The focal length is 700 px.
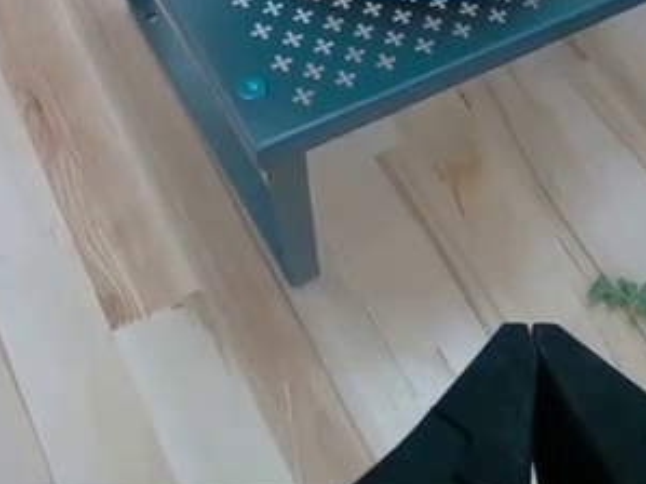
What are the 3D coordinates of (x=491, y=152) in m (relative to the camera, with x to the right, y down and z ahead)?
(0.096, -0.051, 0.388)

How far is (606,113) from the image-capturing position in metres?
0.395

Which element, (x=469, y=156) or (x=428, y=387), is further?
(x=469, y=156)

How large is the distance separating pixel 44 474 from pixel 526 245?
24.7 centimetres

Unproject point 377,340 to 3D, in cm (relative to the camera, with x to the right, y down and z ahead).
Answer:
(2.8, 4.8, 34.6)

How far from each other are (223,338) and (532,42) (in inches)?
7.84

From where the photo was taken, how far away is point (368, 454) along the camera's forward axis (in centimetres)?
32.4

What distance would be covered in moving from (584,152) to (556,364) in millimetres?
332

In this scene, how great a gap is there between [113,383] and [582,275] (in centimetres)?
23.4

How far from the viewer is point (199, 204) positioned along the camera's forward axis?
383mm

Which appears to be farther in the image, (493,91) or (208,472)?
(493,91)

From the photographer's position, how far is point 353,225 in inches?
14.70

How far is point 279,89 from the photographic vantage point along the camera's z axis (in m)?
0.245

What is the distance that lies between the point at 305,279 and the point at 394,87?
5.41 inches

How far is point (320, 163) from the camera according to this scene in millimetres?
390

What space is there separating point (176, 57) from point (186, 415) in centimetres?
20.5

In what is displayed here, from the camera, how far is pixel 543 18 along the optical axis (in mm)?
254

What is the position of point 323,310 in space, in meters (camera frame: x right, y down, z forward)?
(0.002, 0.034, 0.355)

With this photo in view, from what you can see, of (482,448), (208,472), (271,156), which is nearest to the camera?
(482,448)

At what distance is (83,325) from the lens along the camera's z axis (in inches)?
14.16

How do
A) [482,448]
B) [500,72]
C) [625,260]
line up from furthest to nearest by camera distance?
[500,72] → [625,260] → [482,448]

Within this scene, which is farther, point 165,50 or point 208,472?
point 165,50

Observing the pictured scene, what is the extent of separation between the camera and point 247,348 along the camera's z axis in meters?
0.349
